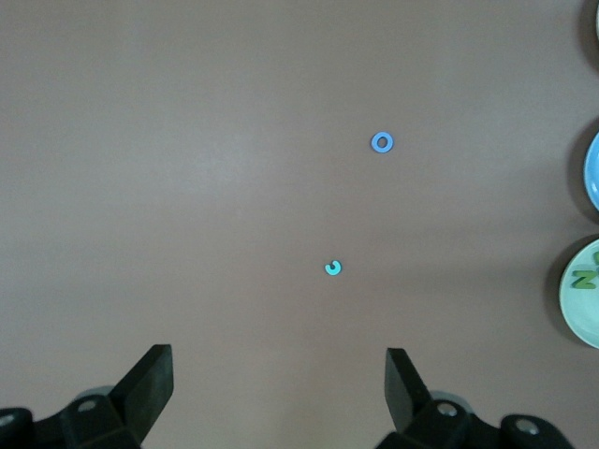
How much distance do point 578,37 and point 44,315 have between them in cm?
102.0

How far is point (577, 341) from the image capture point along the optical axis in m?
0.605

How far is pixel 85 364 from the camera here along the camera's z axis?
26.50 inches

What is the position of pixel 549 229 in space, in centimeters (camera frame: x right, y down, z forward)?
(40.5, 0.2, 58.9)

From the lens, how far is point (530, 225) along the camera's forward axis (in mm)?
591

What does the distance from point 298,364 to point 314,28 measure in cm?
56.9

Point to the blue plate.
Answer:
(593,173)

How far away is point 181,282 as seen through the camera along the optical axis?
2.107ft

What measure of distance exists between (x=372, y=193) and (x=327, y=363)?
1.012 ft

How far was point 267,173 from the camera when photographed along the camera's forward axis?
612 mm

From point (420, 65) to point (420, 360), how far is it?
49.3 centimetres

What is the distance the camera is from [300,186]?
2.001 feet

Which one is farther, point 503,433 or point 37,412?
point 37,412

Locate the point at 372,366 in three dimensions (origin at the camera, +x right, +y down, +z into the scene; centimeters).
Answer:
(12.4, 24.2, 63.4)

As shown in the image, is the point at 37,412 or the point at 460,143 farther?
the point at 37,412

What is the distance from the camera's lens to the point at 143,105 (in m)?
0.614

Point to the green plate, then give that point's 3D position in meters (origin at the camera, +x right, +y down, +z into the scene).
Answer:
[585, 318], at (0.467, 0.149, 0.594)

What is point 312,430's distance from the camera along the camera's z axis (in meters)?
0.656

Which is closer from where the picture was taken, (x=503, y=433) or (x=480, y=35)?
(x=503, y=433)
